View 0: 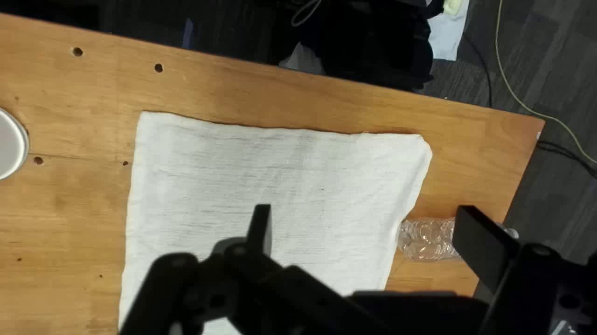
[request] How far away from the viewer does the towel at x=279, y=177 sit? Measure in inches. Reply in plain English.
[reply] Seen from the camera, the towel at x=279, y=177 lies at a depth of 18.1 inches.
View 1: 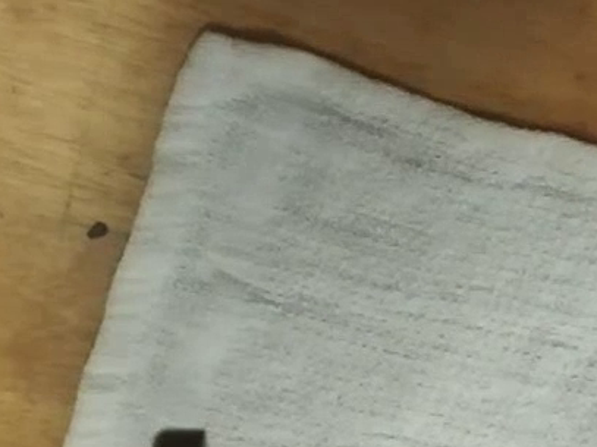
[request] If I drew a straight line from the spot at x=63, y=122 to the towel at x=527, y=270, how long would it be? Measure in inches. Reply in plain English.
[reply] The direct distance between the spot at x=63, y=122 and the towel at x=527, y=270 works out to 5.8 inches.
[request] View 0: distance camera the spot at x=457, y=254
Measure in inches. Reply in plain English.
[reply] The spot at x=457, y=254 sits 21.6 inches from the camera.
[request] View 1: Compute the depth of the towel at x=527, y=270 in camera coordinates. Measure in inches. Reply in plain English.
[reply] The towel at x=527, y=270 is at a depth of 13.3 inches.
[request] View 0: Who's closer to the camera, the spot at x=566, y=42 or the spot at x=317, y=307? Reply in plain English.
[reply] Depth-wise, of the spot at x=566, y=42 and the spot at x=317, y=307, the nearer is the spot at x=317, y=307.
